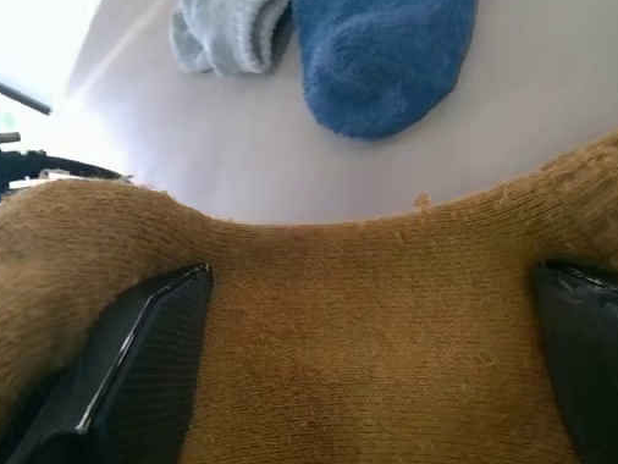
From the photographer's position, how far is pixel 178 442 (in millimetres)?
79

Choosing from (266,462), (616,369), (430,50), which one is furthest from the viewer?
(430,50)

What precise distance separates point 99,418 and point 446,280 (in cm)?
6.9

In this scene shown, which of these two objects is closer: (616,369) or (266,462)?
(616,369)

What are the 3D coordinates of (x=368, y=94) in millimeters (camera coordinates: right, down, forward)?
(20, -47, 163)

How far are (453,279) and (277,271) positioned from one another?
38 millimetres

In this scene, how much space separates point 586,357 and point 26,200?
3.52 inches

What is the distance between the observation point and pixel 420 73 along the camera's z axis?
0.151 metres

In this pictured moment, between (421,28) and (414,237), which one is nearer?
(414,237)

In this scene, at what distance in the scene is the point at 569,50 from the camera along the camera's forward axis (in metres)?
0.128

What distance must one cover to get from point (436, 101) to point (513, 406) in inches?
3.93

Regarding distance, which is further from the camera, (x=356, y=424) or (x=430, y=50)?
(x=430, y=50)

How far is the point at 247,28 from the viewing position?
0.227 metres

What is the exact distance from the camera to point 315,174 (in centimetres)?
19.2

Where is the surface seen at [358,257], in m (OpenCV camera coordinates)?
(0.011, 0.006, 0.107)

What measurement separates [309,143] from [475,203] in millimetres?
116

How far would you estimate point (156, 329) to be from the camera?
0.244 feet

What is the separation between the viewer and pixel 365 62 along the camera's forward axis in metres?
0.157

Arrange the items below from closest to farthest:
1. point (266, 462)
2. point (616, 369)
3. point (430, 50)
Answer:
point (616, 369) → point (266, 462) → point (430, 50)

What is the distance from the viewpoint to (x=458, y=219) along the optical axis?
9.8 centimetres

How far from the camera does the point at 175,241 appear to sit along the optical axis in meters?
0.094

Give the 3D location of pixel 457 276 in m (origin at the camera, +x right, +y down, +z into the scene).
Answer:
(0.031, 0.009, 0.099)
